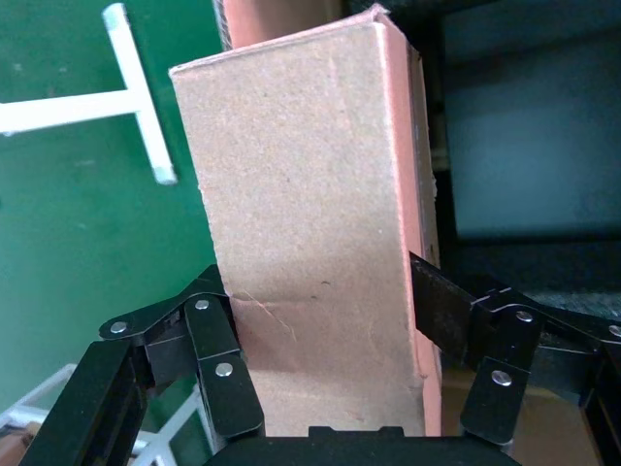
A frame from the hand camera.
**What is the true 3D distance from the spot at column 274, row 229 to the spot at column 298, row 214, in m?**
0.009 metres

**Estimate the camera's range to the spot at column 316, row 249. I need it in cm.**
11.6 centimetres

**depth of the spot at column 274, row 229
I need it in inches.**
4.6 inches

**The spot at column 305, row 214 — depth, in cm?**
11.2 centimetres

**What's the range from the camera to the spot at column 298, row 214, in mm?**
113 millimetres

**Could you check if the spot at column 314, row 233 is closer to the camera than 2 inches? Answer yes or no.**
no

